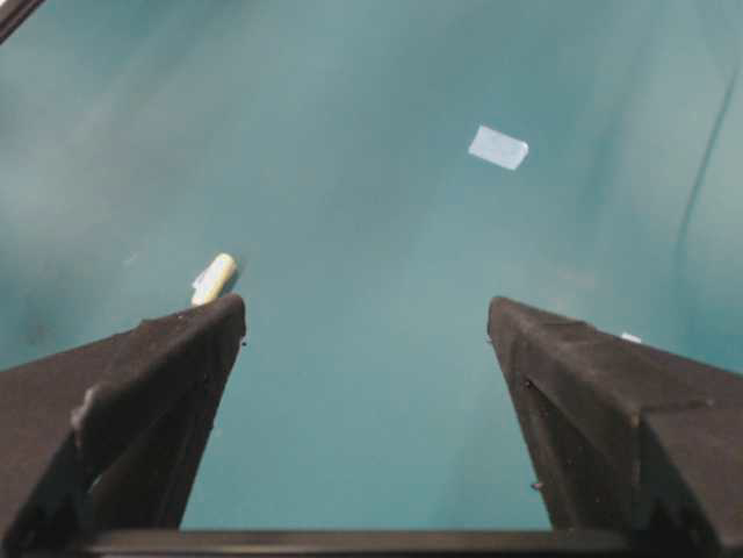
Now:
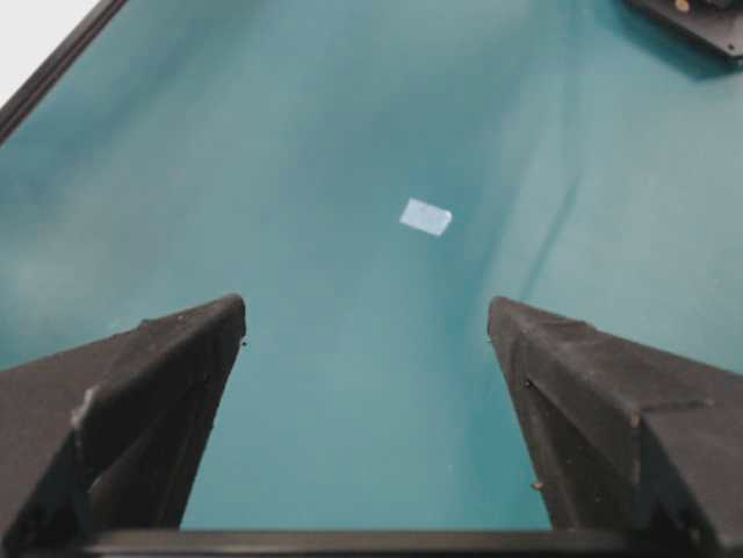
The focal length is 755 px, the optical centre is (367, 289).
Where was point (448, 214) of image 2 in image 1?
[524, 145]
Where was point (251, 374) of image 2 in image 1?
[292, 326]
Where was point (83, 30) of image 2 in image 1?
out of view
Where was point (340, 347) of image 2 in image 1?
[397, 296]
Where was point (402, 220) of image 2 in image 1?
[470, 150]
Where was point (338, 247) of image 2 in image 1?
[396, 179]
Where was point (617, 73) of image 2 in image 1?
out of view
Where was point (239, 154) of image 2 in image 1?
[281, 67]
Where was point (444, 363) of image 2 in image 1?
hidden
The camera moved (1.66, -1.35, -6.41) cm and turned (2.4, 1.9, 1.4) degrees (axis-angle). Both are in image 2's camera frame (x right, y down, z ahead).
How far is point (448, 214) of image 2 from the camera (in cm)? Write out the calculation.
Match in image 1: (524, 145)
Lens distortion: small
Corrected for the turn = (524, 145) rotated by (-2.4, -1.9, -1.4) degrees = (494, 175)
Parallax in x = 494 - 448 = 46 px
Pixels from centre = 494 - 367 = 127 px
Depth = (focal length * move right - pixels from centre * move ahead) / parallax = (755 * 1.66 - 127 * (-6.41)) / 46 = (1253.3 - (-814.07)) / 46 = 2067.37 / 46 = 44.9 cm
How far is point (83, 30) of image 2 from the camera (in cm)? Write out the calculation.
Match in image 1: out of view, so can't triangulate
Depth: about 43.0 cm
